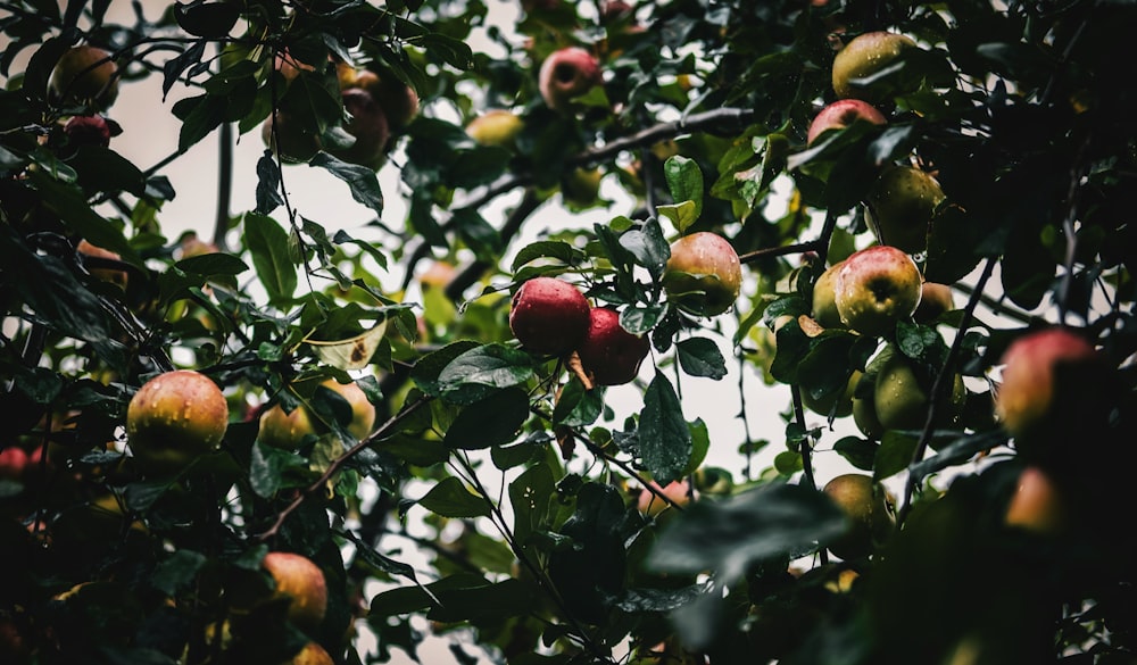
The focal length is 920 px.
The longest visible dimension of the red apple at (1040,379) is 7.2 cm.
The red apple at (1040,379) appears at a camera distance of 55.3 cm.
